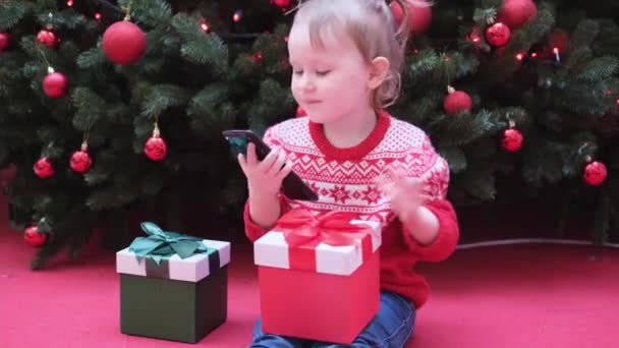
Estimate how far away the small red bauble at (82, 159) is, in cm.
241.4
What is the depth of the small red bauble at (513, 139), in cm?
236.0
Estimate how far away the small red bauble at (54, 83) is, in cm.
240.8
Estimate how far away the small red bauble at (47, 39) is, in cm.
246.5
